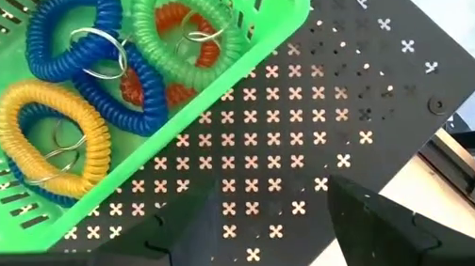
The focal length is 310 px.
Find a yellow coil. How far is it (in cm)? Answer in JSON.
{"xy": [33, 90], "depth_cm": 14.1}
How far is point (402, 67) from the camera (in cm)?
15.4
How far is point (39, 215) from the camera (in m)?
0.143
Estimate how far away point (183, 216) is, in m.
0.072
